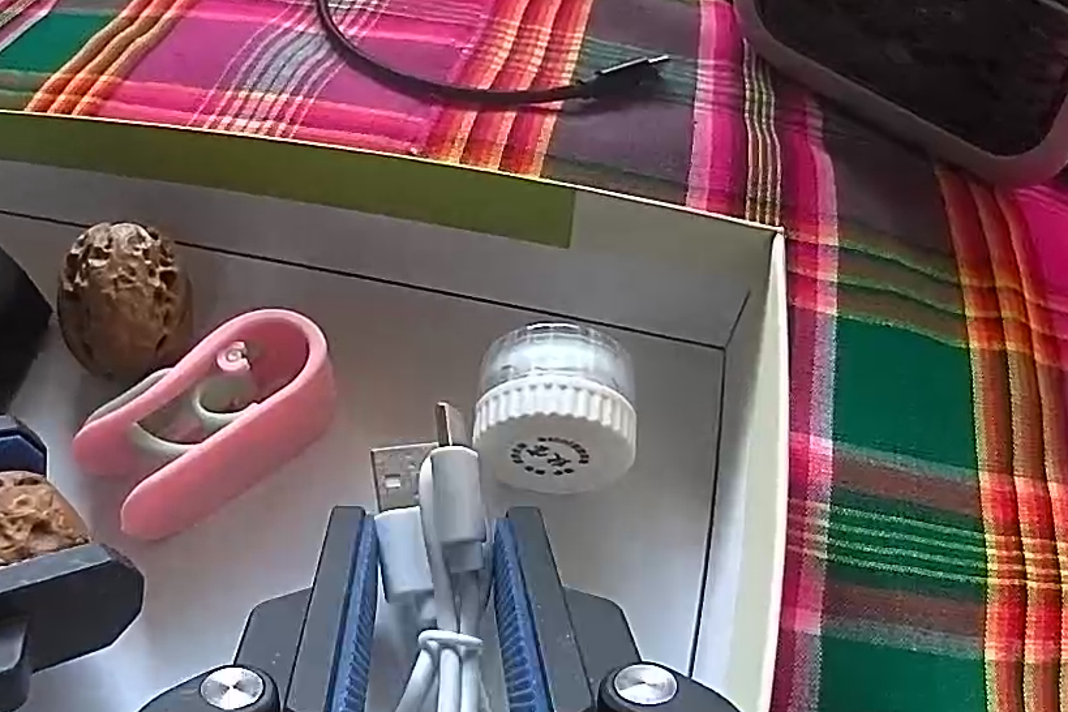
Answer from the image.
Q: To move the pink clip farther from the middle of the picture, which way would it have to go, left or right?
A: Left
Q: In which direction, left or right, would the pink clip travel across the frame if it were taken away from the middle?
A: Left
